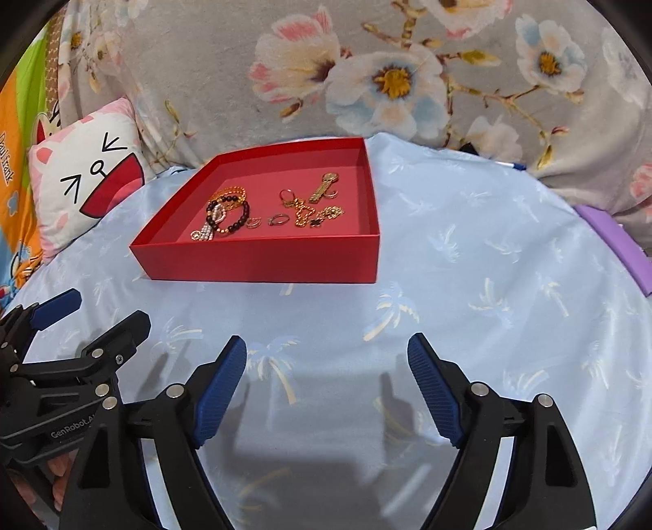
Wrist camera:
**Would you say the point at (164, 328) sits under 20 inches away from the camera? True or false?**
True.

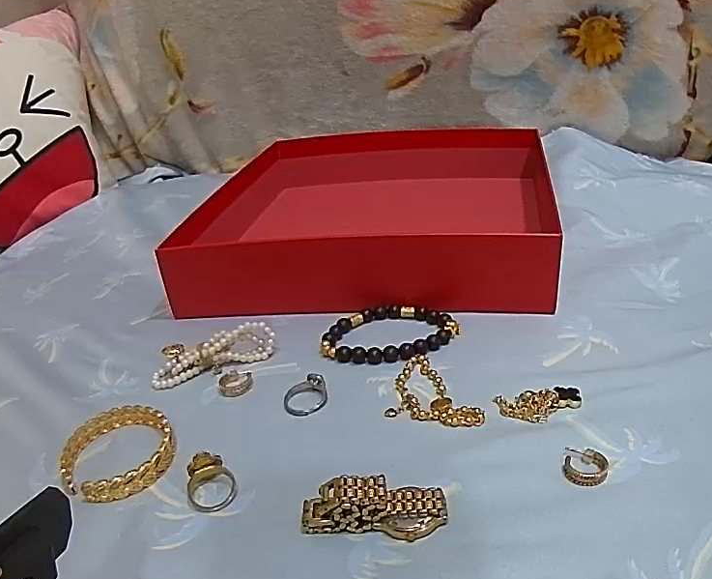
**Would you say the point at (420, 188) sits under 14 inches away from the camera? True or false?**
False.

